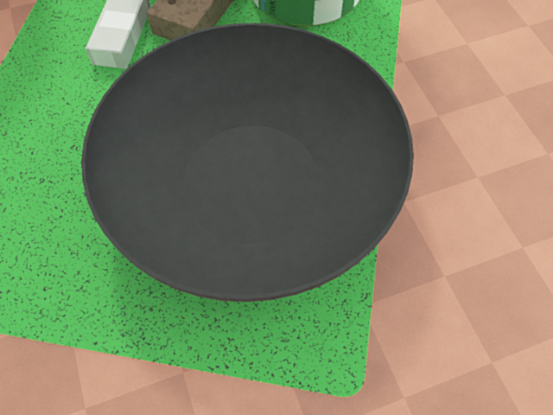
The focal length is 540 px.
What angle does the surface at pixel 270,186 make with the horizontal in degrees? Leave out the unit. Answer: 0
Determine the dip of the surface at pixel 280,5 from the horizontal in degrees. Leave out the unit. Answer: 90
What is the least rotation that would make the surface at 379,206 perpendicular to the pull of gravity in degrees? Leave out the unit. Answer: 45
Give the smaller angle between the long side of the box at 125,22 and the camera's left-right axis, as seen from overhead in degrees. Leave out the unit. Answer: 81
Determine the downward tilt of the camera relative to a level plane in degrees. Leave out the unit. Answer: 62
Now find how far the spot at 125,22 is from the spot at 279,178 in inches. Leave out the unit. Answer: 5
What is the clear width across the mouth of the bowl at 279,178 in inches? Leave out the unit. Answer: 6
